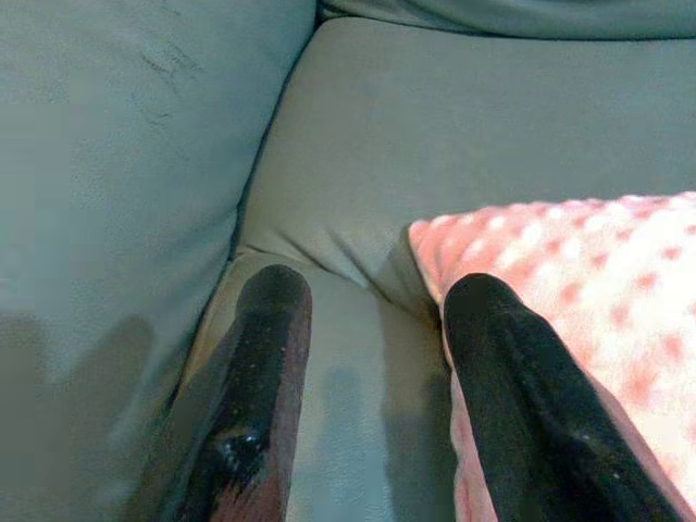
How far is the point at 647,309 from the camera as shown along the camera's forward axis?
15.8cm

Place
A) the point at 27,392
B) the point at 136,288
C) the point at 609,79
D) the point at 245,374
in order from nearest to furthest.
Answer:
the point at 245,374, the point at 27,392, the point at 136,288, the point at 609,79

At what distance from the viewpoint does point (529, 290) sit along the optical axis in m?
0.189

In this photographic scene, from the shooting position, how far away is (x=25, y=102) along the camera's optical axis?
0.184 metres

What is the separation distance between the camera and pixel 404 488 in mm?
214

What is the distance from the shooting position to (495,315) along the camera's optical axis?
8.3 centimetres

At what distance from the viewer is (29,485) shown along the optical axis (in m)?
0.167

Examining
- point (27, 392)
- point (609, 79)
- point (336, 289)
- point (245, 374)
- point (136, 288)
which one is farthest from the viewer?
point (609, 79)

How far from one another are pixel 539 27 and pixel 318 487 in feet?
1.286

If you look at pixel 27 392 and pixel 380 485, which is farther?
pixel 380 485

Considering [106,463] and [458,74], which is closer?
[106,463]

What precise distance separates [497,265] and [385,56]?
24.3cm

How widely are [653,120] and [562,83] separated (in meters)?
0.070

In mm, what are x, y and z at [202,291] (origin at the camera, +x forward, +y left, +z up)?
(255, 87, -19)

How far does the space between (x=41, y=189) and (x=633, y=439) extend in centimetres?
21.5

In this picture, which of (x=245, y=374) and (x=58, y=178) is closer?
(x=245, y=374)

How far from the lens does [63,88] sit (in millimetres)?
194

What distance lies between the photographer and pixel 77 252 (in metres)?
0.190

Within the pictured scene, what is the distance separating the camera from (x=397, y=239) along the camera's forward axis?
0.971 feet

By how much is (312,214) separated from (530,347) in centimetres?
24.4

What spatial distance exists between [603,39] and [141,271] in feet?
1.340

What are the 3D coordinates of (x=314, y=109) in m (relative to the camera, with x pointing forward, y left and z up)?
(0.348, 0.031, 0.119)

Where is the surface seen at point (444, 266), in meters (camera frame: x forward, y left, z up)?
(0.242, -0.050, -0.004)
